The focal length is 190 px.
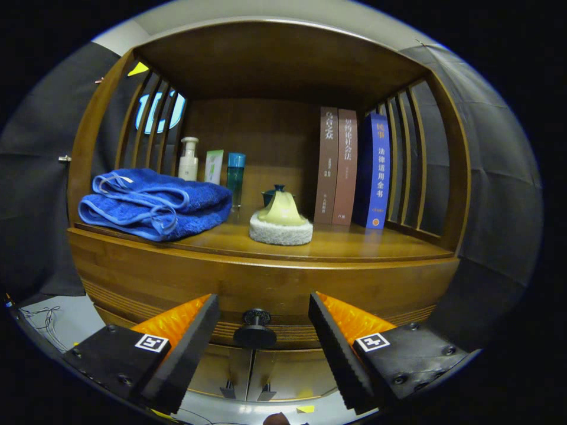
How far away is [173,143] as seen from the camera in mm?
433

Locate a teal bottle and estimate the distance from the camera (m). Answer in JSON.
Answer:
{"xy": [235, 177], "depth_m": 0.401}

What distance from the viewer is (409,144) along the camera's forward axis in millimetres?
305

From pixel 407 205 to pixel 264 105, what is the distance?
18.35 inches

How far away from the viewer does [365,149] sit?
360 millimetres

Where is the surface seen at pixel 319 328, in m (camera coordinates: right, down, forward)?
(0.026, 0.087, 0.105)

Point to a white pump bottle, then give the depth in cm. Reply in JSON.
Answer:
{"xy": [188, 158], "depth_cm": 37.6}

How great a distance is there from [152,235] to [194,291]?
0.234 feet

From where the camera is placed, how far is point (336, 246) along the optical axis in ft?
0.68

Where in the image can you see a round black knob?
(255, 330)

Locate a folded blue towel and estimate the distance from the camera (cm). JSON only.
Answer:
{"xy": [155, 203], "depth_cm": 16.7}

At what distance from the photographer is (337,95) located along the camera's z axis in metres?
0.41

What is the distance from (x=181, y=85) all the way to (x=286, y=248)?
520 mm

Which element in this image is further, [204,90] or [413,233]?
[204,90]

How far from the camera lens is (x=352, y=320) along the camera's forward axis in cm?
9.3

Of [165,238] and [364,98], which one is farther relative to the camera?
[364,98]

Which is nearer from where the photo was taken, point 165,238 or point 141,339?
point 141,339

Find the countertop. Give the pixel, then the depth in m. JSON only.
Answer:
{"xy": [355, 242], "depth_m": 0.234}

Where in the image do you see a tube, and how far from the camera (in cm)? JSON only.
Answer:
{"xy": [214, 166], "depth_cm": 39.4}

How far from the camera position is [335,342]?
76 millimetres

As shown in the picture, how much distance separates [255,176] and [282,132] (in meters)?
0.16

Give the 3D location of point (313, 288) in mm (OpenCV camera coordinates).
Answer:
(27, 74, 153)

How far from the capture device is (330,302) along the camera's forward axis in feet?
0.40
